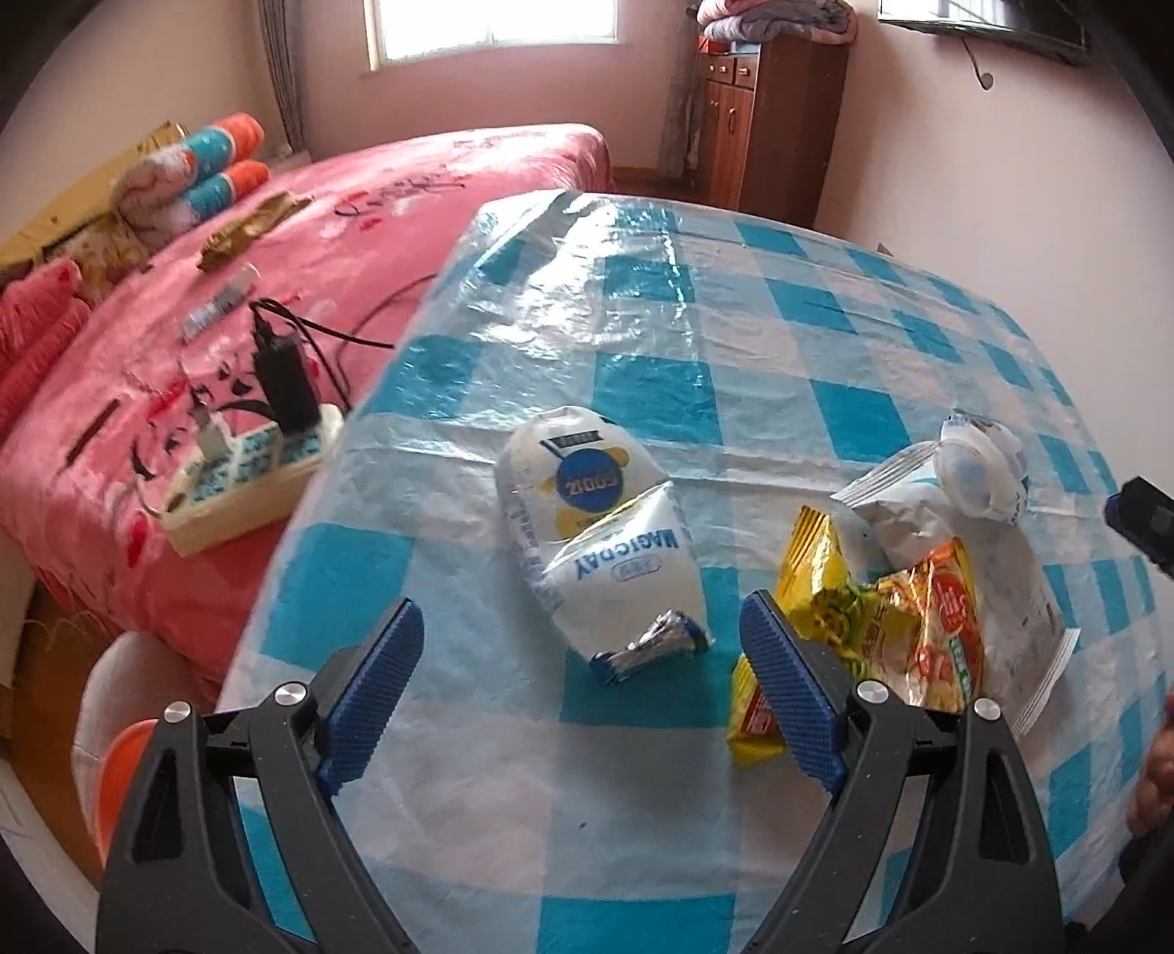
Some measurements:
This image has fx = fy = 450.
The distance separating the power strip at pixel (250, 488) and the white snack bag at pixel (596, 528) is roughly 0.256 m.
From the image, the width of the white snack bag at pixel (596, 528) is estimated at 0.053 m.
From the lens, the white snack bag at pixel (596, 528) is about 0.138 m away.
